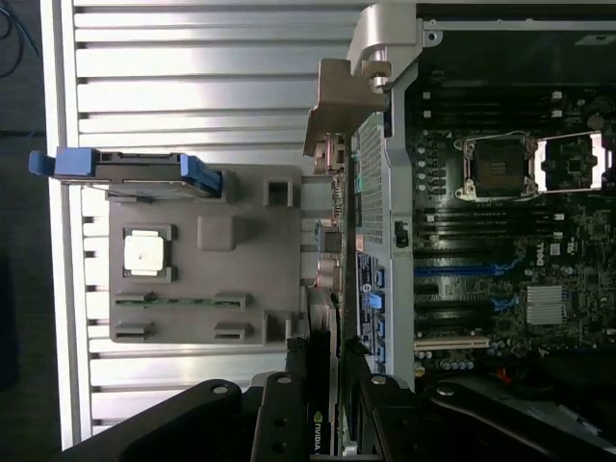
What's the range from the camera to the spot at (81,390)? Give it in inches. 17.5 in
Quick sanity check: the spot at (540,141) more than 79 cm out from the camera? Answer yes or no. no
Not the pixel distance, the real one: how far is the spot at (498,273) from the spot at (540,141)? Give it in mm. 155 mm
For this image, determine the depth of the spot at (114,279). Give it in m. 0.432 m
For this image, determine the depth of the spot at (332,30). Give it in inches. 17.3 in
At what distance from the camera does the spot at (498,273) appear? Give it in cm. 42.3 cm
